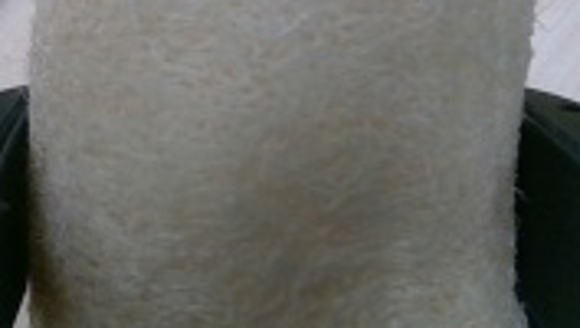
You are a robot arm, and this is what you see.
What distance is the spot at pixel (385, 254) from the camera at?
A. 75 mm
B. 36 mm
A
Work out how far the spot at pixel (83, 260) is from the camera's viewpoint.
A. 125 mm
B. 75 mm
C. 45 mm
B
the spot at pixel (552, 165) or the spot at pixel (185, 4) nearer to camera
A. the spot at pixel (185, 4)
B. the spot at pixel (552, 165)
A
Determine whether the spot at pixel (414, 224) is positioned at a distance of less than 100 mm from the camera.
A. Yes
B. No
A
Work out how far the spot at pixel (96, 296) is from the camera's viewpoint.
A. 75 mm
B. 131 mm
A
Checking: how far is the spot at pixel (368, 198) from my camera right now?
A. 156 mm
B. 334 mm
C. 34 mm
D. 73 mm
D
